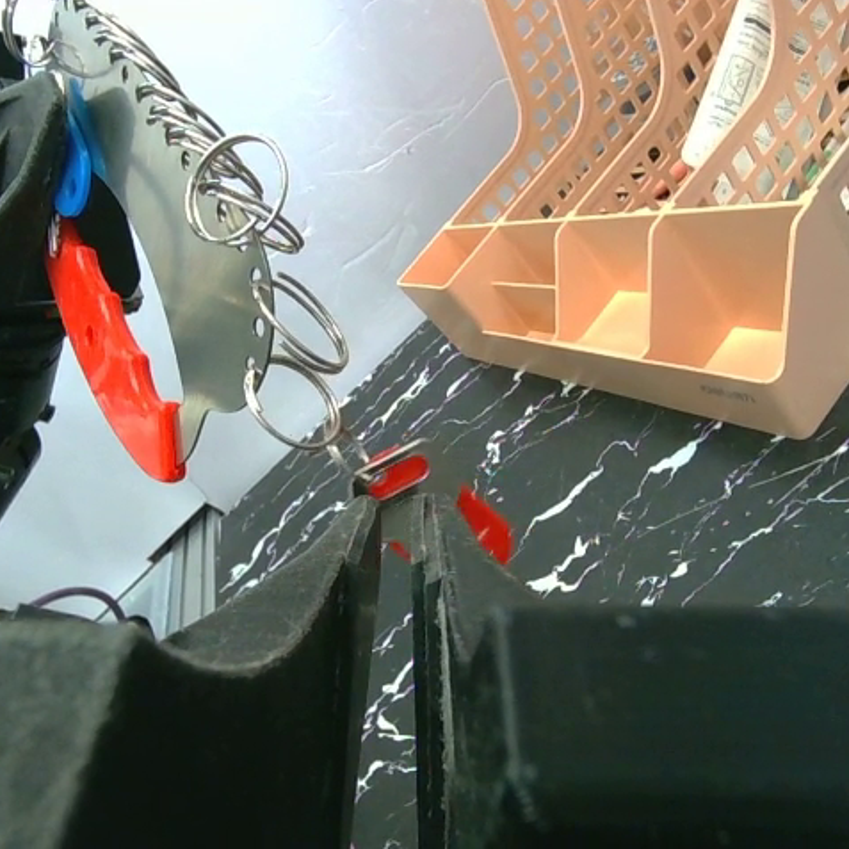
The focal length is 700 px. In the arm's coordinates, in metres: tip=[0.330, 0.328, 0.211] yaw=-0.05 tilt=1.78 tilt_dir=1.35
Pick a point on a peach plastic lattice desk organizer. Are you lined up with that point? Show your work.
Peach plastic lattice desk organizer: pixel (727, 292)
Going straight down, the gripper lands at: (758, 836)
Offset right in the image: about 0.100 m (as if seen from straight overhead; perspective puts the point's pixel left of the landing spot)
Offset up in the image: about 0.236 m
Image right, in the arm's axes = (cos(yaw), sin(yaw)) = (cos(-0.05), sin(-0.05)) = (0.999, -0.050)
Image up, in the arm's axes = (-sin(yaw), cos(yaw)) = (0.050, 0.999)
Move = offset right * image right + offset up * image up = 0.100 * (0.999, -0.050) + 0.236 * (0.050, 0.999) = (0.112, 0.231) m
New position = tip + move = (0.330, 0.328) + (0.112, 0.231) = (0.442, 0.559) m
Distance to move = sqrt(0.112^2 + 0.231^2) = 0.257 m
Lined up (within 0.02 m)? 0.257 >= 0.02, so no
